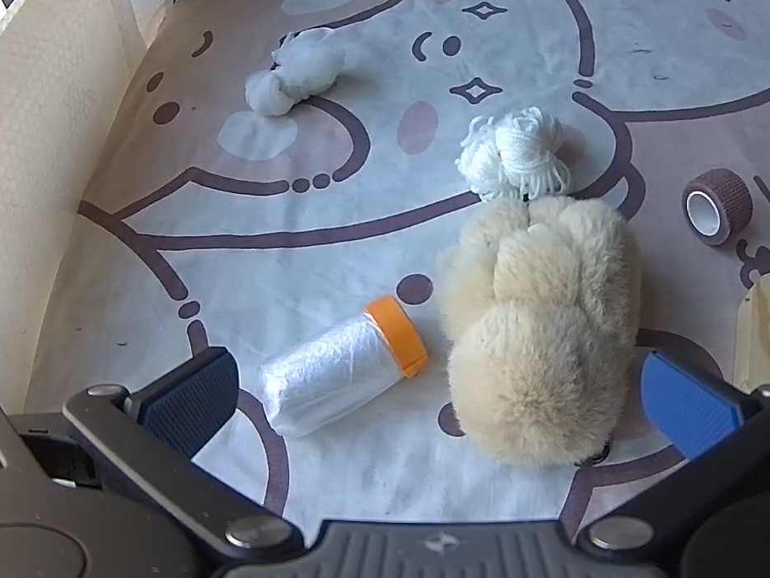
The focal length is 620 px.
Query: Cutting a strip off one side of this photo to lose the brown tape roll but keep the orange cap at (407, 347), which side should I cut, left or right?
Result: right
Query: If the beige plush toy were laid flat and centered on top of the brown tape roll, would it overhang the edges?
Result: yes
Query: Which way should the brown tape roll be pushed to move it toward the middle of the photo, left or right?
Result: left
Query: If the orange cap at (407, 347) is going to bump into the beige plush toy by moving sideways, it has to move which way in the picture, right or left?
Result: right
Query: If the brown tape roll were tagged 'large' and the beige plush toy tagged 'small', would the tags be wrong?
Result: yes
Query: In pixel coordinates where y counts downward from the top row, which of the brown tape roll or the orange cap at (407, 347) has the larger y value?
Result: the orange cap
